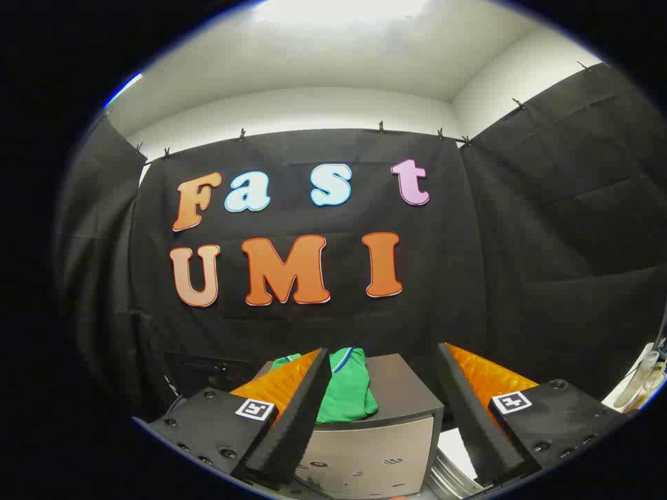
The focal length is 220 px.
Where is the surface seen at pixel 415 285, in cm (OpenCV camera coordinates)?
(38.8, 19.4, 100.6)

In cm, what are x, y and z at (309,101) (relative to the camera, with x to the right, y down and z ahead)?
(-28.5, -137.5, 143.2)

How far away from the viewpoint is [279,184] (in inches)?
41.83

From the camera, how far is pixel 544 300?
64.2cm

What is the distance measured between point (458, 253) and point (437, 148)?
0.749 meters

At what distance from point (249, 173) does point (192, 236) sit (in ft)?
1.560

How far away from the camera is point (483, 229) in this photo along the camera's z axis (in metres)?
1.028

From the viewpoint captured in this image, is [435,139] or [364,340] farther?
[435,139]

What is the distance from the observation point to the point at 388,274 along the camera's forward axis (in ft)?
3.316

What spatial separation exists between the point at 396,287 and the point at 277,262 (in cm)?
56.6

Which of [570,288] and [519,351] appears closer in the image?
[570,288]

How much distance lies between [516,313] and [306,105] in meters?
2.156

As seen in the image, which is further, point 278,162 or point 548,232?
point 278,162

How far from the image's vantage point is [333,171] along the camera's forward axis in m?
1.082

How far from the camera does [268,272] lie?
3.273 ft

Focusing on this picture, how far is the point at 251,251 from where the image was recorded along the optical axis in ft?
3.308

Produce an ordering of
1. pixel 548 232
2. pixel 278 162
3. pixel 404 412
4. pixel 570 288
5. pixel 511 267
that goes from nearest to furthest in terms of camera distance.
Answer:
pixel 404 412
pixel 570 288
pixel 548 232
pixel 511 267
pixel 278 162

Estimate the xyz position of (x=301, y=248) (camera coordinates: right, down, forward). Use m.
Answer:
(-0.145, -0.009, 1.016)

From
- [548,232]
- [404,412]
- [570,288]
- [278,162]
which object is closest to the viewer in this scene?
[404,412]

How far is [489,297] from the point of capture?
971 millimetres

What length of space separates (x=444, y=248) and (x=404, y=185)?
1.405 ft

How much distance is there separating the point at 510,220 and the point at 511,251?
183 mm

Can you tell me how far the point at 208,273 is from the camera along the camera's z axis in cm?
98.9
